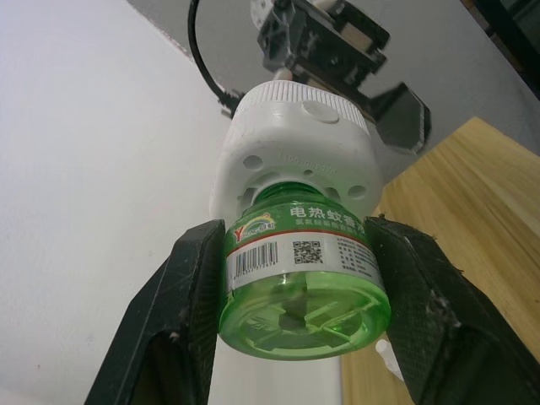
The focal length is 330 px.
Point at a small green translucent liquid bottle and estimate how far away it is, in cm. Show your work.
Location: (306, 299)
Opposite edges: (225, 267), (379, 277)
Span in pixels = √((379 - 225)² + (277 - 267)²) = 154 px
Actual span ≈ 3.6 cm
Distance = focal length · actual span / span in pixels = 330 · 3.6 / 154 = 7.7 cm
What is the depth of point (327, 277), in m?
0.069
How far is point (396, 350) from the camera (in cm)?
7.8
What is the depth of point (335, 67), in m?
0.176
